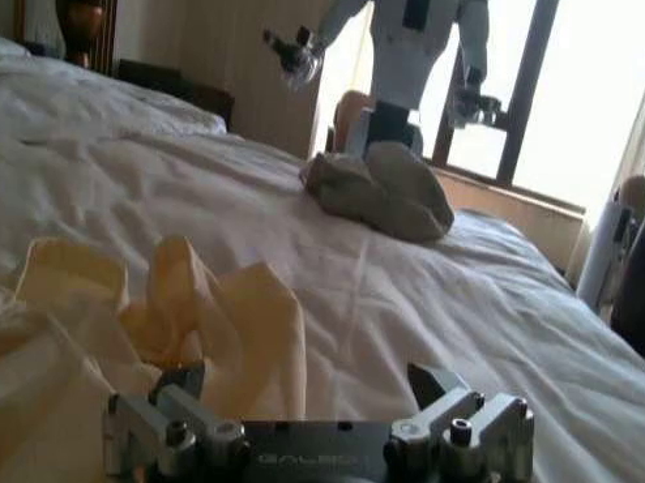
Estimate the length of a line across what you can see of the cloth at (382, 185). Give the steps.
Real span ≈ 33.4 cm
Edge pixels: (313, 159), (452, 211)
Span in the image = √((452 − 313)² + (211 − 159)²) = 148 px
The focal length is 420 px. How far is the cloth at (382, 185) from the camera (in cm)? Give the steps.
Distance from the camera = focal length × real span / span in the image = 420 × 33.4 / 148 = 94.8 cm
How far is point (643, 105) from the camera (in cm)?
345.0
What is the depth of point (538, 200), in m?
3.836
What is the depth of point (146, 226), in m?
0.553
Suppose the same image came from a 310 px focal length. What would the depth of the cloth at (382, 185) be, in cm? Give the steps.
Distance from the camera = focal length × real span / span in the image = 310 × 33.4 / 148 = 70.0 cm
